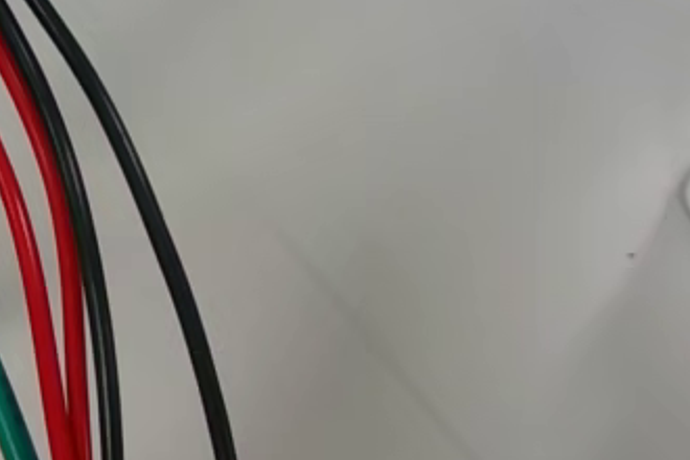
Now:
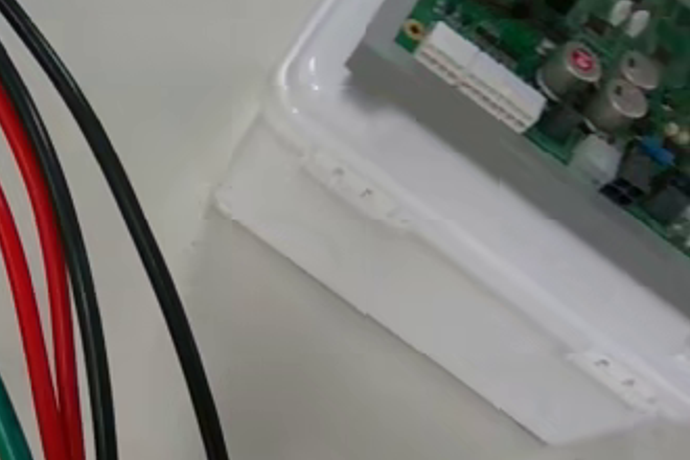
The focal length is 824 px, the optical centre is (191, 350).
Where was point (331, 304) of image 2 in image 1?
out of view
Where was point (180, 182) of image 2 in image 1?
[662, 149]
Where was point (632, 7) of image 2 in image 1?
out of view
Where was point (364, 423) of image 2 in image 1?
out of view
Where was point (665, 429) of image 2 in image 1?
out of view
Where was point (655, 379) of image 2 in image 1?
out of view
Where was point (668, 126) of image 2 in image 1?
out of view
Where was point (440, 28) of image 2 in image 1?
out of view
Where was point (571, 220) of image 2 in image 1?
out of view
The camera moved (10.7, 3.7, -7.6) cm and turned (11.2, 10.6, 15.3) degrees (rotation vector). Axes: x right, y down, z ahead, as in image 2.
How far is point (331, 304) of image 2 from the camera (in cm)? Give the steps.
Match in image 1: out of view, so can't triangulate
Estimated depth ≈ 42.8 cm
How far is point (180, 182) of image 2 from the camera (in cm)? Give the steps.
Match in image 1: (662, 149)
Lens distortion: small
With the camera's turn undone = (662, 149) rotated by (-11.2, -10.6, -15.3) degrees = (425, 237)
Parallax in x = 425 - 180 = 245 px
Pixels from centre = 425 - 191 = 234 px
Depth = (focal length * move right - pixels from centre * move ahead) / parallax = (824 * 10.7 - 234 * (-7.6)) / 245 = (8816.8 - (-1778.4)) / 245 = 10595.2 / 245 = 43.2 cm
